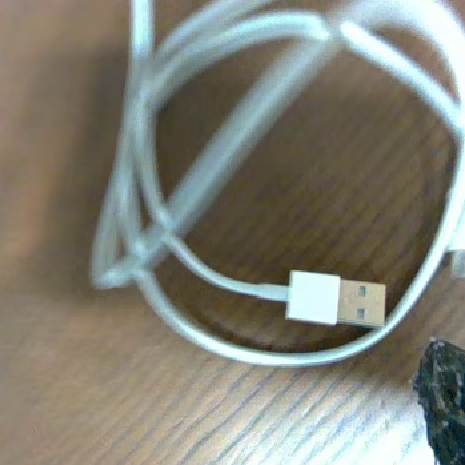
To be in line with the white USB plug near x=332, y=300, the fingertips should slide 41 mm to the right.
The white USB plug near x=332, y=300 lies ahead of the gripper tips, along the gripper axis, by 37 mm.
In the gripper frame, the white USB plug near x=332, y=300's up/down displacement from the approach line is 1 mm up.
